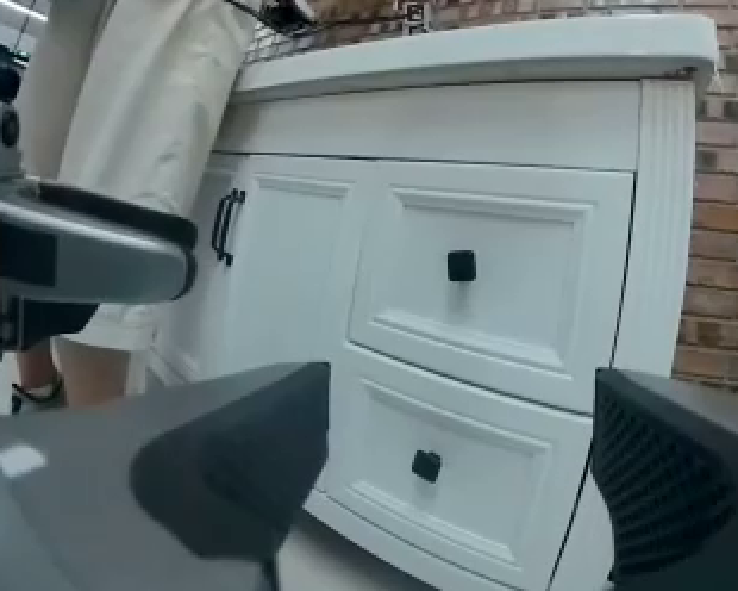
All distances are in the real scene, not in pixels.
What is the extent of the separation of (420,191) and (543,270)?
0.162 metres

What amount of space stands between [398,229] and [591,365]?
0.809ft

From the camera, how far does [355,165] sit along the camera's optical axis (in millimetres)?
444

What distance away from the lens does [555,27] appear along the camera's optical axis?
0.243 m

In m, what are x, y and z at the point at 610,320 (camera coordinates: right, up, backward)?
(0.206, -0.032, -0.274)

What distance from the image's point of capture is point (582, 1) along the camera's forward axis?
1.908 feet

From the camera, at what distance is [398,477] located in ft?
1.395

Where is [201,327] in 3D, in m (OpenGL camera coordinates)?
(-0.314, -0.068, -0.691)

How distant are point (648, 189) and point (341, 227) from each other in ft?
1.159

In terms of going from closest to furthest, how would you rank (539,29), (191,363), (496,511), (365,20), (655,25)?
(655,25) → (539,29) → (496,511) → (191,363) → (365,20)

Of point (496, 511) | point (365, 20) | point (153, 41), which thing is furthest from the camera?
point (365, 20)

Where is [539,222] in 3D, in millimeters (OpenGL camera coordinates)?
(159, 63, -307)

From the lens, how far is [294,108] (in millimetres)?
527

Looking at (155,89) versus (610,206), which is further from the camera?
(155,89)

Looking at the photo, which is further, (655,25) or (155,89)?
(155,89)

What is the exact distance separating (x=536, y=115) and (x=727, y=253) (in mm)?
581

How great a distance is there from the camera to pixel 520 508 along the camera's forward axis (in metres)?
0.336

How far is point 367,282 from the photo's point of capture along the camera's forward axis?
43.7cm

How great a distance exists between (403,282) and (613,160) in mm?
254

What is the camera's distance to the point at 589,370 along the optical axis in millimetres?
289

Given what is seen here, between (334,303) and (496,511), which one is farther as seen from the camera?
(334,303)

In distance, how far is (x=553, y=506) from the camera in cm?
31.4

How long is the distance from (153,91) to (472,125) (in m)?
0.448
